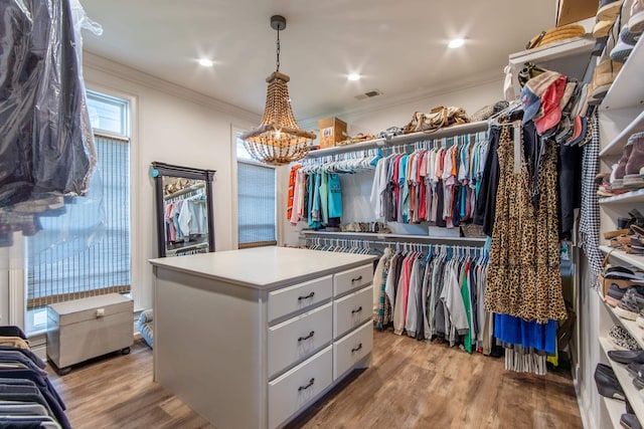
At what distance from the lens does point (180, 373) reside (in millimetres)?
1887

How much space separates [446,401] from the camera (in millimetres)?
1955

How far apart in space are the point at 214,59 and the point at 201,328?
2.41 m

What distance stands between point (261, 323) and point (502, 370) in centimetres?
202

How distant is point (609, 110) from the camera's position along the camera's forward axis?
4.81 ft

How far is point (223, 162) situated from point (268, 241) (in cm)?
135

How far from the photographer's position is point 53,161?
728 mm

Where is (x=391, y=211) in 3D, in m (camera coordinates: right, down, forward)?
(0.74, -0.03, 3.21)

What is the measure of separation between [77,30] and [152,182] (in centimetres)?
274

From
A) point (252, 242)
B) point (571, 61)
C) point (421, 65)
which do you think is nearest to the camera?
point (571, 61)

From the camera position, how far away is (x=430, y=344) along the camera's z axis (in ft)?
9.30

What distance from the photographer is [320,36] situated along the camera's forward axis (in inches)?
97.7

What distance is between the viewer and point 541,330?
6.58ft

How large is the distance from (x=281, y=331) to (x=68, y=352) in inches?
76.2

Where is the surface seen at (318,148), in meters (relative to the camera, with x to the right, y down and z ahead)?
(-0.05, -0.86, 3.94)

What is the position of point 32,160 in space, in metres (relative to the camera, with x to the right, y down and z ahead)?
(-0.67, -0.13, 0.70)

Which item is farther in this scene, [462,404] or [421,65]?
[421,65]

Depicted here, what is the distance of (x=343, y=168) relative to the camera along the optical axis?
3.61m

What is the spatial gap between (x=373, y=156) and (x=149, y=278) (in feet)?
9.30

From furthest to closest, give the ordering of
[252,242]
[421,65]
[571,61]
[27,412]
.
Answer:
[252,242]
[421,65]
[571,61]
[27,412]

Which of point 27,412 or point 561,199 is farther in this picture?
point 561,199

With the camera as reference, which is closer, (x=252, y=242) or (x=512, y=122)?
(x=512, y=122)

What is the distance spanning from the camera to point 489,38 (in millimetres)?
2500
